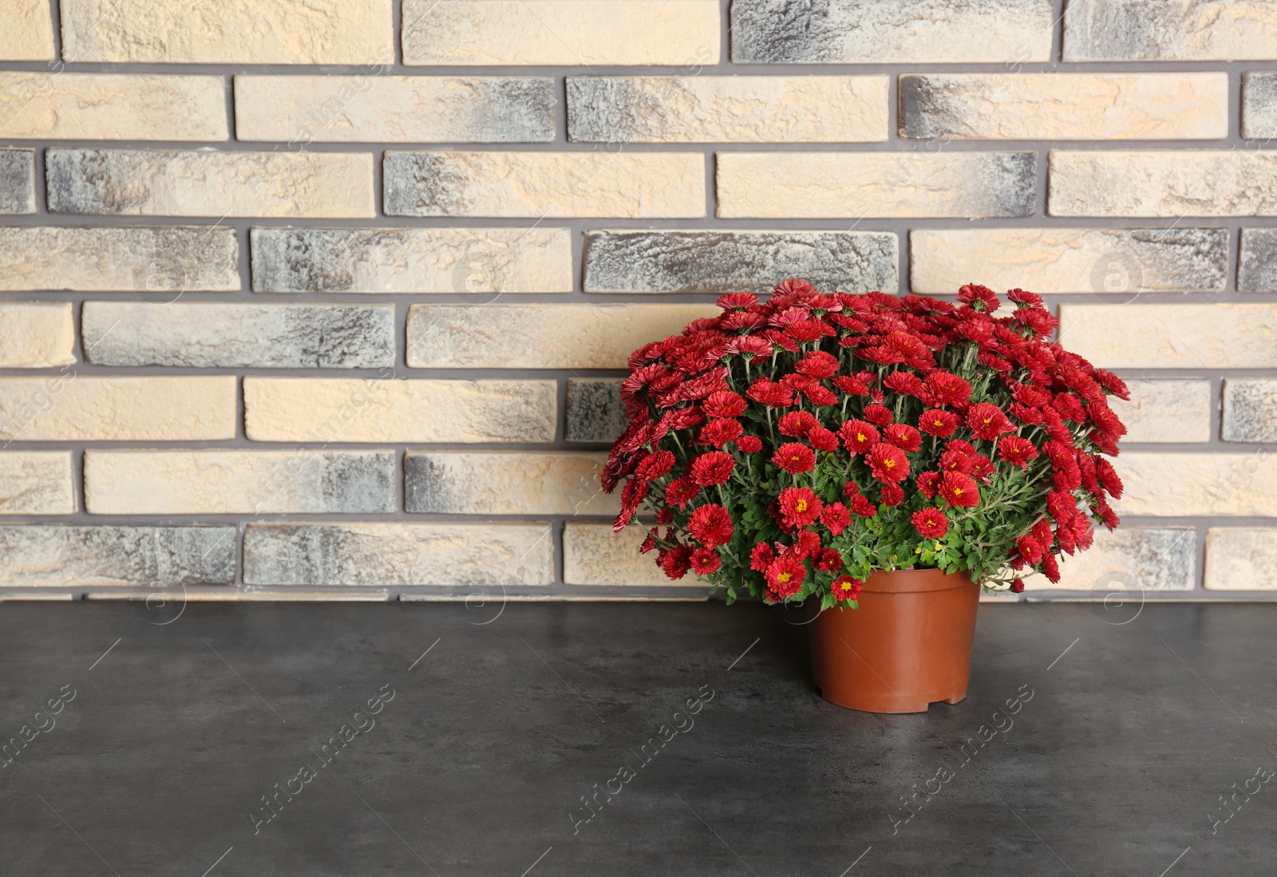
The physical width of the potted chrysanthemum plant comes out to 30.4 centimeters.
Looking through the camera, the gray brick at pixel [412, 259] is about 113.0 centimeters away.
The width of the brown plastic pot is 11.2 centimeters.
